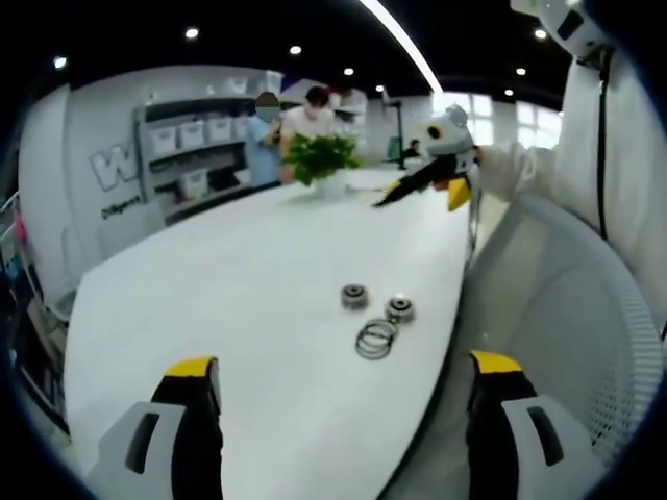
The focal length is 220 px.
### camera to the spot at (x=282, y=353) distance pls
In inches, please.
Approximately 9.8 inches.

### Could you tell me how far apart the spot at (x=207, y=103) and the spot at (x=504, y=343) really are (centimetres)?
Approximately 279.4 centimetres.

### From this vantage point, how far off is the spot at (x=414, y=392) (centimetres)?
Approximately 19.0 centimetres.

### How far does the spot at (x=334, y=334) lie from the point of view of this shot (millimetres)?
Approximately 275 millimetres.

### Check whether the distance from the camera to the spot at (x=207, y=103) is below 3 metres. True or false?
True.

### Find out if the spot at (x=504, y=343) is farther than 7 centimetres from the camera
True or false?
True.

